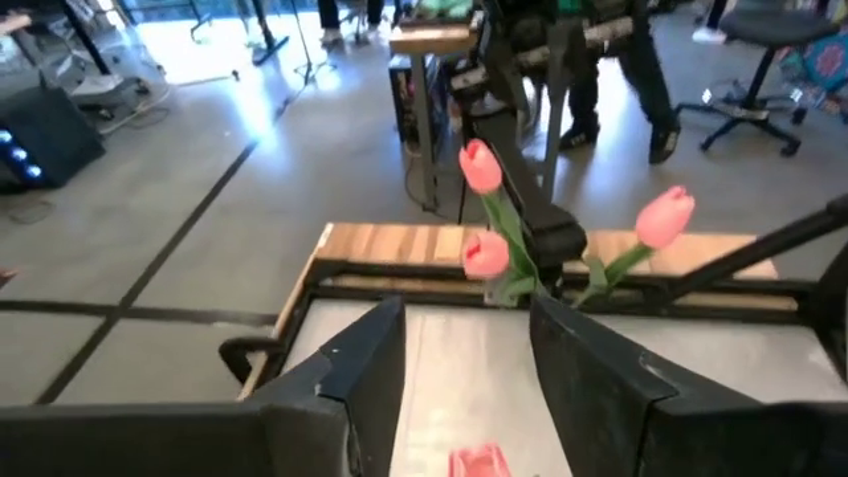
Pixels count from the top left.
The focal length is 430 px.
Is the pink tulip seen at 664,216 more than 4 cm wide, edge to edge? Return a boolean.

False

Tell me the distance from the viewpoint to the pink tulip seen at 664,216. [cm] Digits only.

30.0

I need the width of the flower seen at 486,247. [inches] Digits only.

1.3

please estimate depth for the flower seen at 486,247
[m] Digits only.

0.304

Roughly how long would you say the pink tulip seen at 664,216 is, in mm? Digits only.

45

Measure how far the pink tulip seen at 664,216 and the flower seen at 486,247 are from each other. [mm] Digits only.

127

